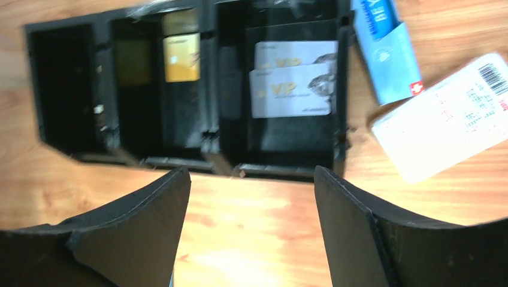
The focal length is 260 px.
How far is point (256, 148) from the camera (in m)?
0.31
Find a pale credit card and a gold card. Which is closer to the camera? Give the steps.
Pale credit card: at (292, 89), depth: about 28.1 cm
Gold card: at (180, 45), depth: about 31.7 cm
Depths: 28.1 < 31.7
Closer: pale credit card
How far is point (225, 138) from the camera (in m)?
0.25
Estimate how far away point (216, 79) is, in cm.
23.0
